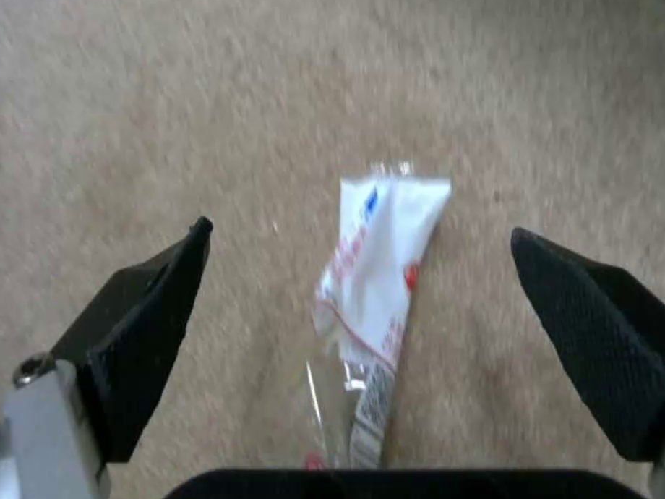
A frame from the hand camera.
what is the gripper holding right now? it isn't holding anything, its fingers are open.
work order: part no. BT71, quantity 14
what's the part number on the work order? the part number is BT71.
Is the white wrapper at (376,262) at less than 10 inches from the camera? Yep
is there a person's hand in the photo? no, there's no hand in view.
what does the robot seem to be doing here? picking up litter off the floor
